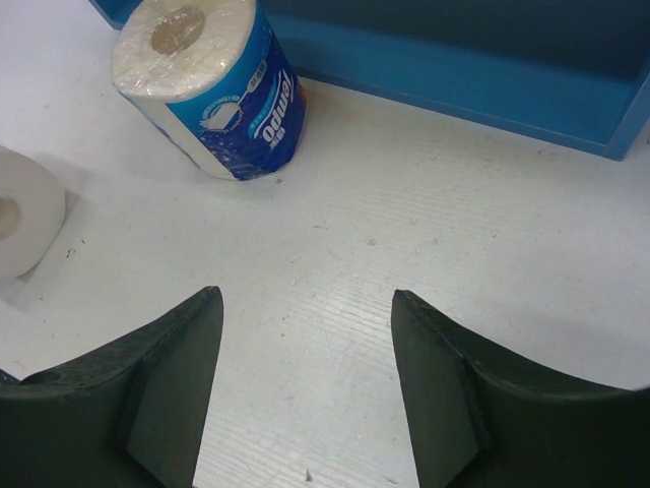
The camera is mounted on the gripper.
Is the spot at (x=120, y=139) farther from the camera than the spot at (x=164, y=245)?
yes
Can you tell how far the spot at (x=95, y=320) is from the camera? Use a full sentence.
The distance from the camera to the spot at (x=95, y=320) is 35.0 cm.
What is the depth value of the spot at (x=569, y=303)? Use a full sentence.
The z-distance from the camera to the spot at (x=569, y=303) is 26.6 cm.
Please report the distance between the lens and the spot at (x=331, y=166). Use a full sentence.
The range from the camera to the spot at (x=331, y=166) is 34.5 cm.
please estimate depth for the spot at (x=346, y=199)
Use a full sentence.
Judging by eye, the spot at (x=346, y=199) is 33.0 cm from the camera.
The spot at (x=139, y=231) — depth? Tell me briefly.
The camera depth at the spot at (x=139, y=231) is 37.1 cm.
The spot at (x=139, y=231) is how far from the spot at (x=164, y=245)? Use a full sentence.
As the crow flies, the spot at (x=164, y=245) to the spot at (x=139, y=231) is 3.0 cm.
